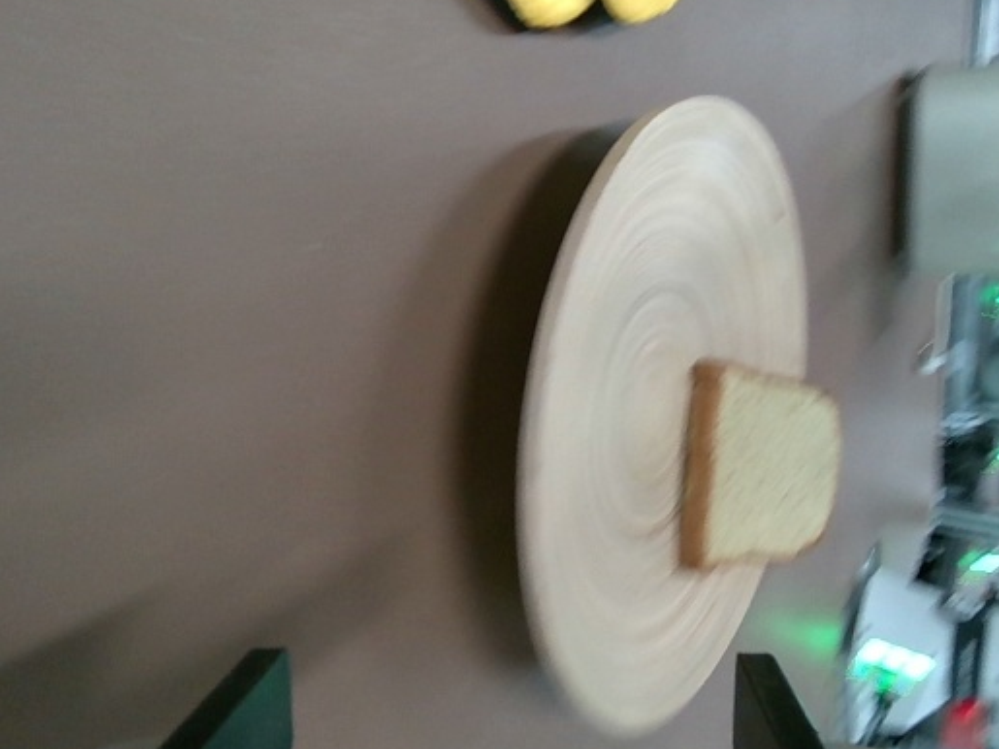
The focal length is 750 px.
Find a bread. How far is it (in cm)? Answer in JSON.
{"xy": [761, 431], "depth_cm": 45.3}
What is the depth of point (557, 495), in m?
0.292
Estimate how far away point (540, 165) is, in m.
0.304
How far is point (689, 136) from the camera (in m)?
0.342
